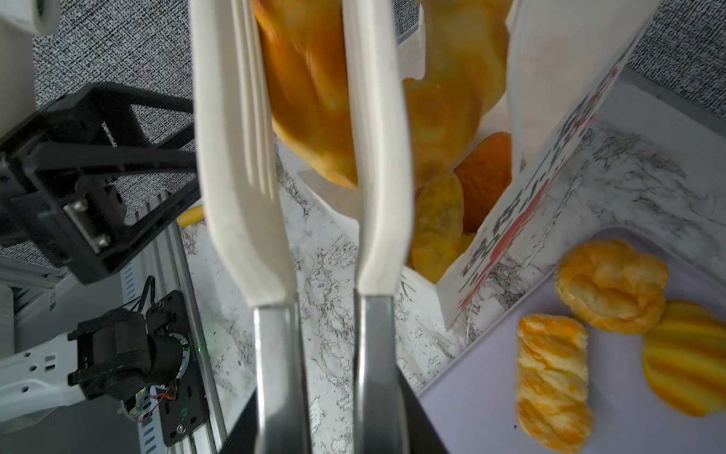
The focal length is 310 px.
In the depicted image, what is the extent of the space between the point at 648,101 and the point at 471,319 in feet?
1.16

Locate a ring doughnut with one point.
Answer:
(304, 80)

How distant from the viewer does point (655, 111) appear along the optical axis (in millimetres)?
419

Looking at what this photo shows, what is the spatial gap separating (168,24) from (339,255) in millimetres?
409

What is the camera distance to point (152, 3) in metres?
0.39

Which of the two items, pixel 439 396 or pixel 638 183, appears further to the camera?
pixel 638 183

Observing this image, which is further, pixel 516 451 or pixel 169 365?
pixel 169 365

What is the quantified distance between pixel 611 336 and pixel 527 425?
0.13 metres

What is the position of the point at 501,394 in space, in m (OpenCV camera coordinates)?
(0.147, 0.167, 0.360)

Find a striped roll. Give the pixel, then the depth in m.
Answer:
(553, 383), 0.316 m

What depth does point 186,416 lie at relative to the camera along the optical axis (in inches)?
17.13

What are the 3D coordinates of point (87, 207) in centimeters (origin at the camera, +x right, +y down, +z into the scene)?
(-13.5, -0.9, 13.8)

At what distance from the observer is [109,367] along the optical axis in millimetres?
340

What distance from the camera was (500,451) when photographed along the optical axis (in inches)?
13.56

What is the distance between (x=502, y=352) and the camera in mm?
372

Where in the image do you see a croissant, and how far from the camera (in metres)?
(609, 285), 0.327 metres

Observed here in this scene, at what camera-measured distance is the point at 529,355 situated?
13.10 inches

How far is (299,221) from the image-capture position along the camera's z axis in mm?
505

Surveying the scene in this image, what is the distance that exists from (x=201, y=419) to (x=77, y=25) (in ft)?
1.73

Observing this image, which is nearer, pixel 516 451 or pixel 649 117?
pixel 516 451
